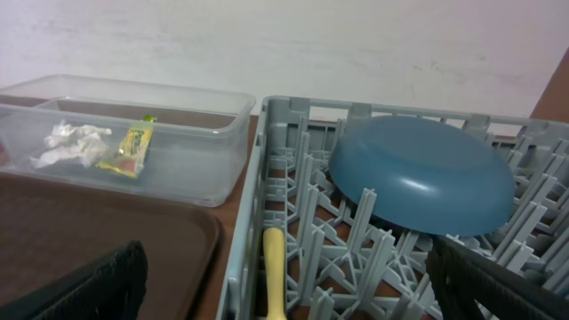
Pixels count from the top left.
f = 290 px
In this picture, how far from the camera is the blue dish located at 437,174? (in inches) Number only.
10.7
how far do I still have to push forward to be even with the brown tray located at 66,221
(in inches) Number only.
7.3
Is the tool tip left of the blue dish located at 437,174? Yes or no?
yes
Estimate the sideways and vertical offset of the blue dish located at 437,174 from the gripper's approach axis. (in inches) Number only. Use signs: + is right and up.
[5.8, -2.2]
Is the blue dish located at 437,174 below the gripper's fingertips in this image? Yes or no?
no
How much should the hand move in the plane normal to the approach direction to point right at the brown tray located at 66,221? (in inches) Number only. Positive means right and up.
[-9.5, -4.9]
